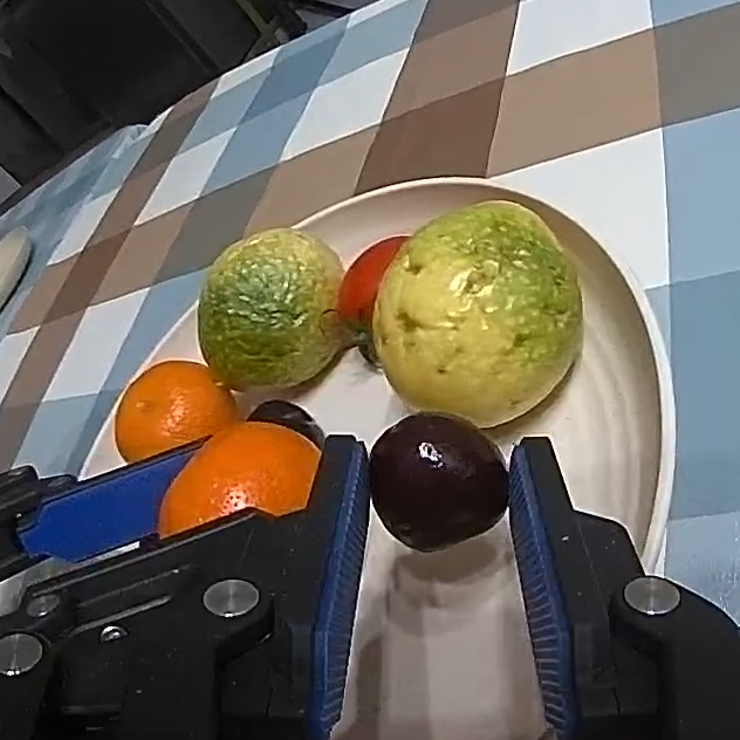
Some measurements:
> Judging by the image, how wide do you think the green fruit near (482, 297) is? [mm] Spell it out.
forty-nine millimetres
